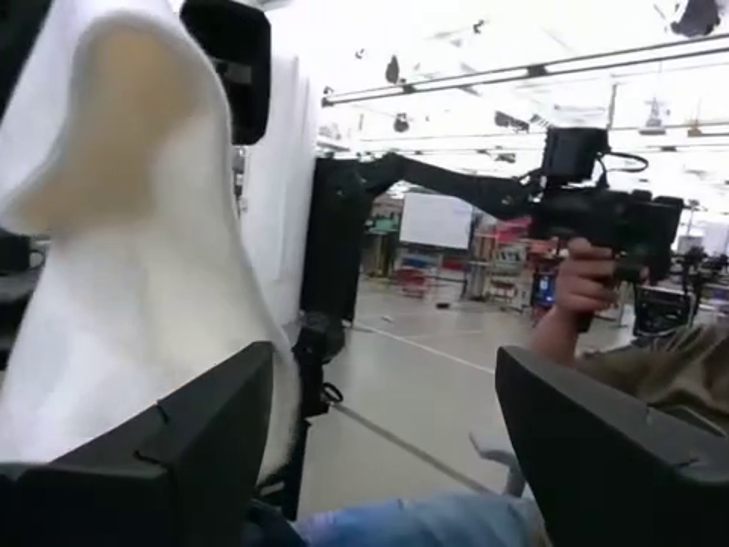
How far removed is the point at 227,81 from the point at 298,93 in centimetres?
376.2

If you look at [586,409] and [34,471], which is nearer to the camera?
[34,471]

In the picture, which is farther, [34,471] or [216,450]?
[216,450]

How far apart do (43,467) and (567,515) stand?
0.252 feet

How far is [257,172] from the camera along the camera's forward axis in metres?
3.759

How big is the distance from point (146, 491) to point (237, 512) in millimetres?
36

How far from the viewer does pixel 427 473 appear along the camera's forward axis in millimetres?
2275

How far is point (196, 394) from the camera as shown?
0.078 meters

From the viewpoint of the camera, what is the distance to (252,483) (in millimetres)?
91

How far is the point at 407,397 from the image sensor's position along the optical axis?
123.83 inches

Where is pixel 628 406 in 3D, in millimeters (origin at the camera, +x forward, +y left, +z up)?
(76, -40, -20)

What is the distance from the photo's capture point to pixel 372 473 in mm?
2199

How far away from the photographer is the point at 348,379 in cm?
329.8

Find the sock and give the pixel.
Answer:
(140,228)

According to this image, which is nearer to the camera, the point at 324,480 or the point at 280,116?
the point at 324,480

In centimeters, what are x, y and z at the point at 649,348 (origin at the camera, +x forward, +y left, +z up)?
(82.3, -46.6, -12.4)

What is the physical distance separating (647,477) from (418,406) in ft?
10.109

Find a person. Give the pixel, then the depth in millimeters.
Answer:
(702, 379), 769 millimeters

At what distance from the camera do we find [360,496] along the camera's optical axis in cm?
200.7
